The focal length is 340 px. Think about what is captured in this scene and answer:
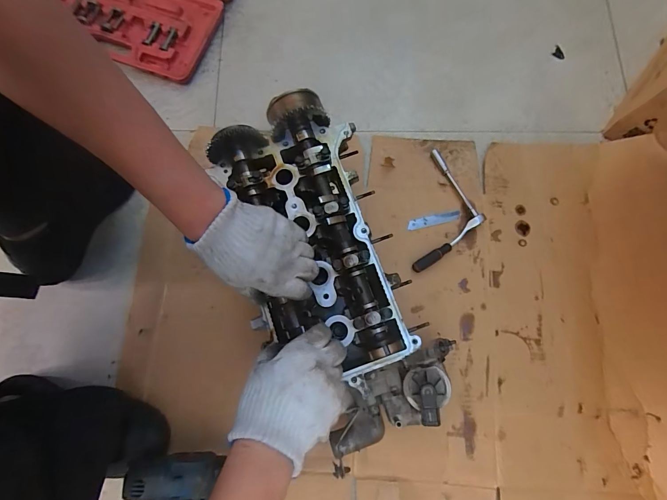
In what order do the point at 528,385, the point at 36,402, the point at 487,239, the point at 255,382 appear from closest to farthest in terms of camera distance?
1. the point at 255,382
2. the point at 36,402
3. the point at 528,385
4. the point at 487,239

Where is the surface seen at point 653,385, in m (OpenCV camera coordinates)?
(0.484, 0.205, 0.520)

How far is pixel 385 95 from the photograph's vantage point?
664mm

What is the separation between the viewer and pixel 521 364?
54.5 centimetres

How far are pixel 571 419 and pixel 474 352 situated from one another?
0.173 meters

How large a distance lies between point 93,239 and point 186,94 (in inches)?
12.41

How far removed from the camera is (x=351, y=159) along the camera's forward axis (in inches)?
22.35

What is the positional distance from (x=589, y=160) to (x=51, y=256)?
3.037 ft

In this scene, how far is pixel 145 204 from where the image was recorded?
0.614 meters

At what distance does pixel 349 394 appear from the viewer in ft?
1.496

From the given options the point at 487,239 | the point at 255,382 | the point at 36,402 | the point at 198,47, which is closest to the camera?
the point at 255,382

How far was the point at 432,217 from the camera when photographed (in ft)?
1.995

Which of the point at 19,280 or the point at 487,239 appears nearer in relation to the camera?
the point at 19,280

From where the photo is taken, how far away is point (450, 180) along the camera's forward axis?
62.3 cm

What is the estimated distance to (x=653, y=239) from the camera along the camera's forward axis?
0.550m

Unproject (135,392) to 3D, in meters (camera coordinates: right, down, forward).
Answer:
(-0.307, 0.221, 0.532)

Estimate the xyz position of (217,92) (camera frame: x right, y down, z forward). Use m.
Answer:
(-0.225, -0.306, 0.665)

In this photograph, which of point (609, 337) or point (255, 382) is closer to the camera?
point (255, 382)

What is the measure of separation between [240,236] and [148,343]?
0.340 meters

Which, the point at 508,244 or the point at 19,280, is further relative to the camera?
the point at 508,244

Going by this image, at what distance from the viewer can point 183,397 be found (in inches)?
20.91

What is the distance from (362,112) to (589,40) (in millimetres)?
509

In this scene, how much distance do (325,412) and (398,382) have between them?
16.5 centimetres
